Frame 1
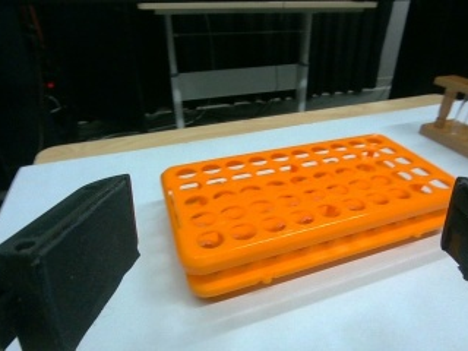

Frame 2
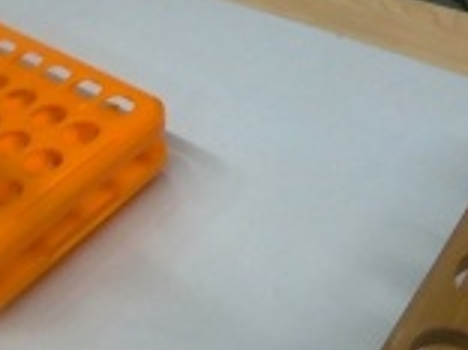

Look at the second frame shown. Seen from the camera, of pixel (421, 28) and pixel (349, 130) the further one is pixel (421, 28).
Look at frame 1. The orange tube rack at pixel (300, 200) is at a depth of 9.7 inches.
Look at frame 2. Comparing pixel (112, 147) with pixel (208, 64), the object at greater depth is pixel (208, 64).
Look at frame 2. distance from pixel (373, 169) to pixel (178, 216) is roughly 3.9 inches
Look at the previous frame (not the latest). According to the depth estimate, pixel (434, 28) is 49.1 inches from the camera.
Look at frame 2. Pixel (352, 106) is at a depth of 14.4 inches.
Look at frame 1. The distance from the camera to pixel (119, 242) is 3.3 inches.
